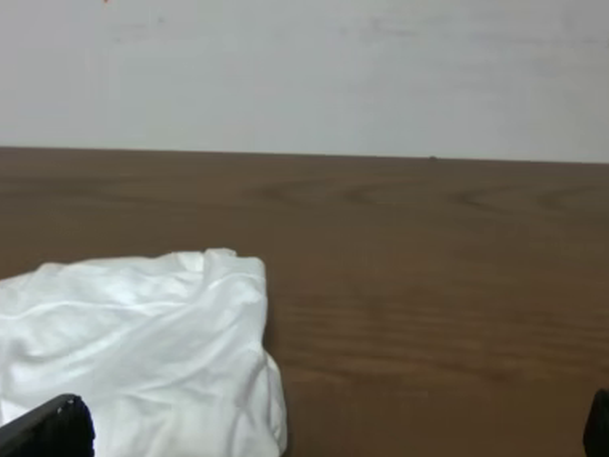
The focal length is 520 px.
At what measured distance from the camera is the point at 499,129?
0.603 m

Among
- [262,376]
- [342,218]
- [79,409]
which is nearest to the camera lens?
[79,409]

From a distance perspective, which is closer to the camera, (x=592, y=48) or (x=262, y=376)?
(x=262, y=376)

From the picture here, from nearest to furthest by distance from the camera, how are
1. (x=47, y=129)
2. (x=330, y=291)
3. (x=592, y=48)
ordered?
(x=330, y=291), (x=592, y=48), (x=47, y=129)

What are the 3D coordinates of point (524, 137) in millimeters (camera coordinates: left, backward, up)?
(-262, -606, 108)

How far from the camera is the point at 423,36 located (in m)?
0.553

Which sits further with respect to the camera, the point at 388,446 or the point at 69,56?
the point at 69,56

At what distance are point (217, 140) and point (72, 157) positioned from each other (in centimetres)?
16.1

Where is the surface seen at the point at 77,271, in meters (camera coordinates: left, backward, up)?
(0.146, -0.343, -0.028)

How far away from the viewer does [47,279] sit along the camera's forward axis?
1.105 feet

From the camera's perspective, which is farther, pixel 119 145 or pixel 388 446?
pixel 119 145

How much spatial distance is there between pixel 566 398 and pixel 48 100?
1.921 feet

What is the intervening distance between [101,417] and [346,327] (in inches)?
7.13

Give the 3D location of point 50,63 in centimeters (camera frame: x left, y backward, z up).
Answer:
(27.4, -57.6, 17.9)

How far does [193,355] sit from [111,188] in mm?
325

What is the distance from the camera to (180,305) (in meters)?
0.307

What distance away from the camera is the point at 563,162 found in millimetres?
619

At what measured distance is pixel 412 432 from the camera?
28.7 centimetres

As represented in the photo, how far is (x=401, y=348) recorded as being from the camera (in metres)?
0.344

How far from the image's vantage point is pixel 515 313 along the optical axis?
1.236 feet

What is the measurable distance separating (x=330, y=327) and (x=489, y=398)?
4.42 inches

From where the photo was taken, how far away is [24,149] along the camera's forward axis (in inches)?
24.07

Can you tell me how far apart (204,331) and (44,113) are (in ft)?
1.457
